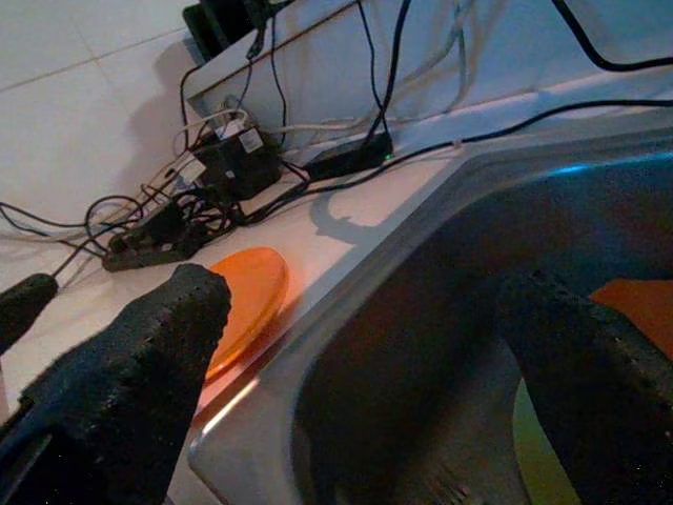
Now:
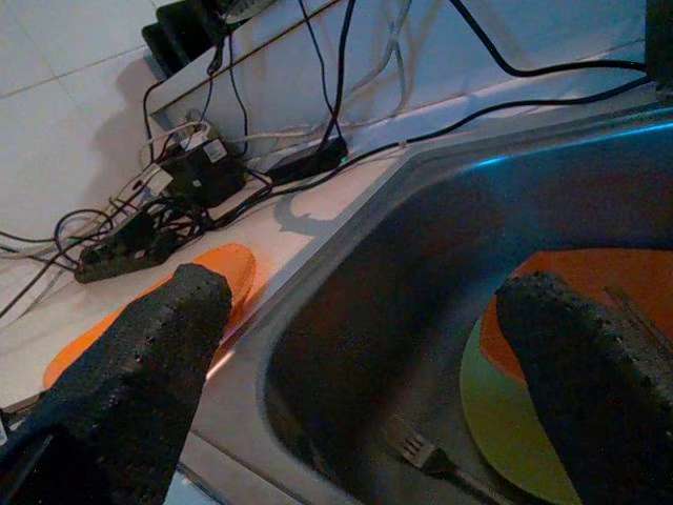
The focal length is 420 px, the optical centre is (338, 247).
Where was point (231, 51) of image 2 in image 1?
[274, 34]
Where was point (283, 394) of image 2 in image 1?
[313, 436]
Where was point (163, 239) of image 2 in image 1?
[192, 231]
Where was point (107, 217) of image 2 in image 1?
[138, 204]
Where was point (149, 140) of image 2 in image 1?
[185, 126]
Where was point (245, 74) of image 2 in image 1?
[287, 59]
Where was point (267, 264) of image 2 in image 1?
[301, 273]
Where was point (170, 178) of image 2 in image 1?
[204, 167]
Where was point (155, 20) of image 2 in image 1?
[196, 1]
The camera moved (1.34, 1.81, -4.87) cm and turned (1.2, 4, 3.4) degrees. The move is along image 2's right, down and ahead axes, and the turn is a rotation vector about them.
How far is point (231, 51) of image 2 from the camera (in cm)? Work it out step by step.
Match in image 1: (274, 34)
Lens distortion: small
With the camera's turn undone = (274, 34) rotated by (-1.2, -4, -3.4) degrees = (232, 47)
Shift in y = 47 - 51 = -4 px, too small to triangulate
Estimated depth ~ 65.9 cm
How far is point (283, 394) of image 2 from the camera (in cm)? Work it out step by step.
Match in image 1: (313, 436)
Lens distortion: small
With the camera's turn undone = (313, 436) rotated by (-1.2, -4, -3.4) degrees = (295, 450)
Shift in y = 450 - 394 = 56 px
Pixels from centre = 450 - 247 = 203 px
Depth = (focal length * move down - pixels from centre * move ahead) / shift = (420 * 1.81 - 203 * (-4.87)) / 56 = (760.2 - (-988.61)) / 56 = 1748.81 / 56 = 31.2 cm
